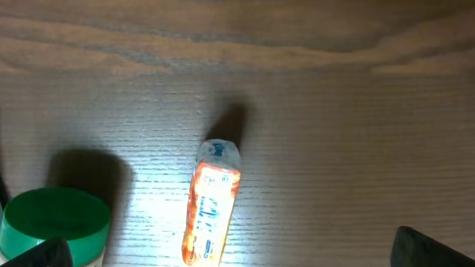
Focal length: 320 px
Operator: Suppose the image is cut down the middle and the two halves trade places. Would the green lid then sit in the left-hand half?
Robot: no
Operator: Sliding the camera sideways to centre the green lid, which way should it move, left or right?
Robot: left
